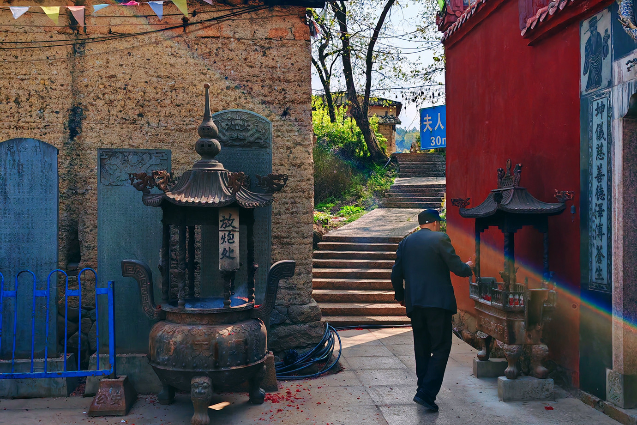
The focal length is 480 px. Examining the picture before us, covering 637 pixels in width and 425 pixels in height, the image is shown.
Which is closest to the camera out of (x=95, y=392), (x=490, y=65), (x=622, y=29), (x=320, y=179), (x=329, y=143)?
(x=622, y=29)

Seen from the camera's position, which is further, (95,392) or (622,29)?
(95,392)

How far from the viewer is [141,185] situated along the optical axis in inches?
169

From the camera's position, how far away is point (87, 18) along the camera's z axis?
17.4 ft

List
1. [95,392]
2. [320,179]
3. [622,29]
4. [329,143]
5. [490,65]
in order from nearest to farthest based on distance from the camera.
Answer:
[622,29], [95,392], [490,65], [320,179], [329,143]

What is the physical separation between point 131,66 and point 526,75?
4404 millimetres

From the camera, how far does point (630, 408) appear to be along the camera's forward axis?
3.99m

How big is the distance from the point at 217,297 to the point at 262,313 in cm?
62

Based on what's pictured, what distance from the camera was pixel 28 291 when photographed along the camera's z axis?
506 cm

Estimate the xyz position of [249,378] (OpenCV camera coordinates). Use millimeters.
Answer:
(-613, 1480, 4328)

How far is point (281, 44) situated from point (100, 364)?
12.9 ft

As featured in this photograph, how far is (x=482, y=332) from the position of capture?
5.25 metres

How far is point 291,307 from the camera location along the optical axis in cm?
552

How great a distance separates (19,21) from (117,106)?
1.37 meters

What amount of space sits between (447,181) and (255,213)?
403 cm

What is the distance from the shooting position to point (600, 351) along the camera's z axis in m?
4.26

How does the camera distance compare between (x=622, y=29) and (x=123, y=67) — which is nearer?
(x=622, y=29)

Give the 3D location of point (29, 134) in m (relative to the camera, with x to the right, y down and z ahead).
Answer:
(-3.10, -0.83, 5.20)

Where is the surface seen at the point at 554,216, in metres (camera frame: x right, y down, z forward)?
(2.43, 0.04, 4.97)

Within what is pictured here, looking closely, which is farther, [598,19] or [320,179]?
[320,179]

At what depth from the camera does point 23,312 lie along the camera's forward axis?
507cm

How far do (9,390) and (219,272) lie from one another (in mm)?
2313

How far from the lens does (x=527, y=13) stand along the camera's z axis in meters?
5.31
